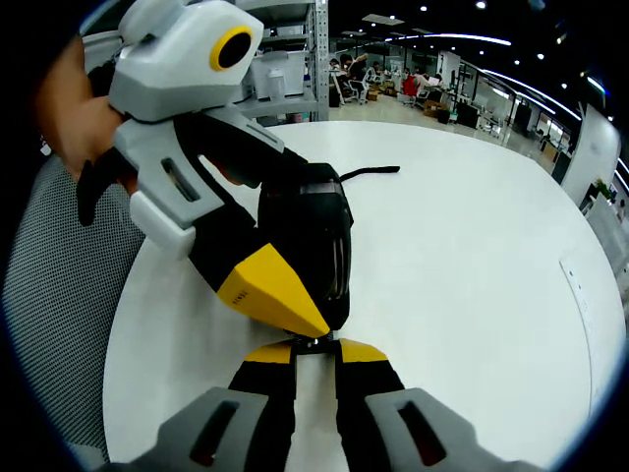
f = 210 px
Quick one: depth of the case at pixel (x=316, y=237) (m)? 0.088 m.
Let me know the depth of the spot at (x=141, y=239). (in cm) 20.0 cm.
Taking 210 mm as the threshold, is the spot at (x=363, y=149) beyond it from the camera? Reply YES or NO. YES.
